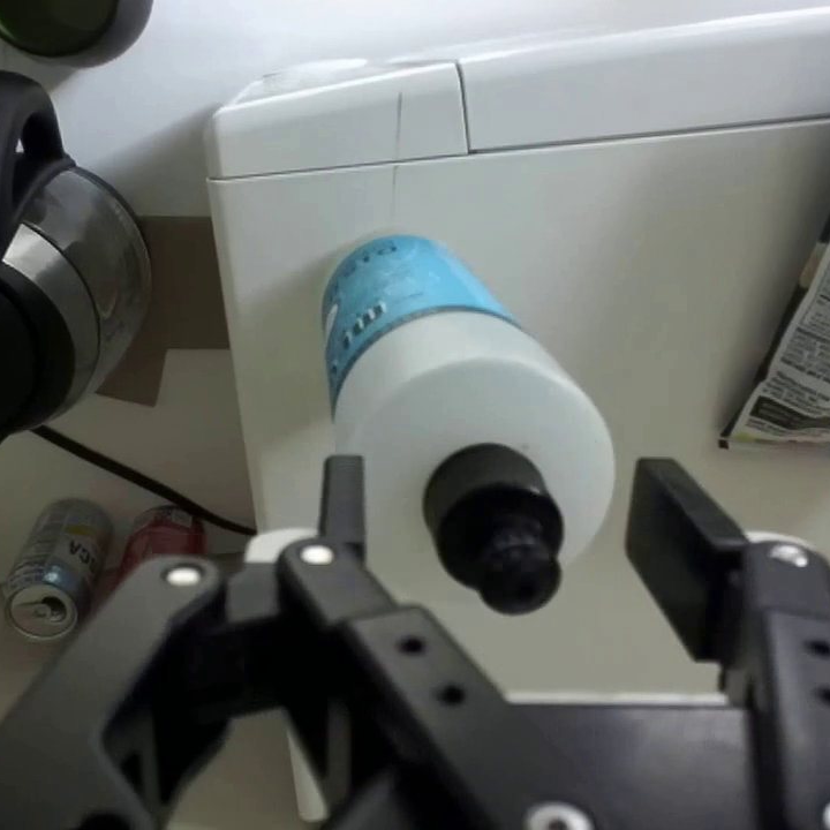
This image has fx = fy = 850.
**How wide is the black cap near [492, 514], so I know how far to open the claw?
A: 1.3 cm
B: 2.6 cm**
B

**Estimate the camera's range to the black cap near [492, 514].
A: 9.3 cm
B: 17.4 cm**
B

